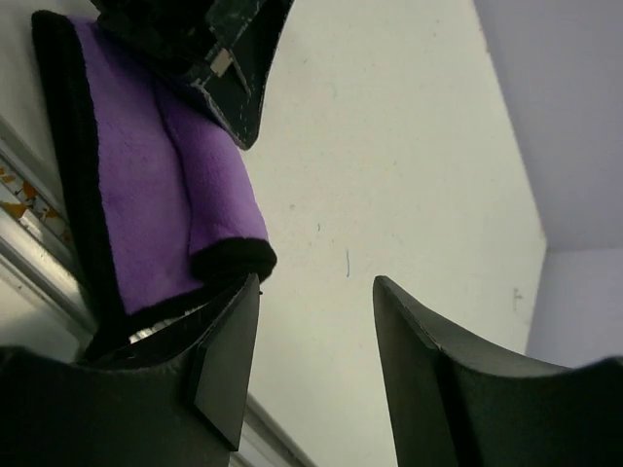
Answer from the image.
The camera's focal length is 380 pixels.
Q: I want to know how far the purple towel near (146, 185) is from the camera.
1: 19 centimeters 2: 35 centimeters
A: 1
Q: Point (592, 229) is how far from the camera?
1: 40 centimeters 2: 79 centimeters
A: 2
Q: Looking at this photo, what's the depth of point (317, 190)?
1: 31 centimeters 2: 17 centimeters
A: 1
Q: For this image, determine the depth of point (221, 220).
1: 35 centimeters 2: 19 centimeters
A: 2
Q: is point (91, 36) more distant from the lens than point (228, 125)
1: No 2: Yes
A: 1
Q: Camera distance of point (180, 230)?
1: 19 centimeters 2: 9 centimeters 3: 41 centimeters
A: 1
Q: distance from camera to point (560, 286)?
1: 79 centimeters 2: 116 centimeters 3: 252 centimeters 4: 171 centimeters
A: 1
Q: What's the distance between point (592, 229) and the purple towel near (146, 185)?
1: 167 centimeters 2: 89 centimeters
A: 2
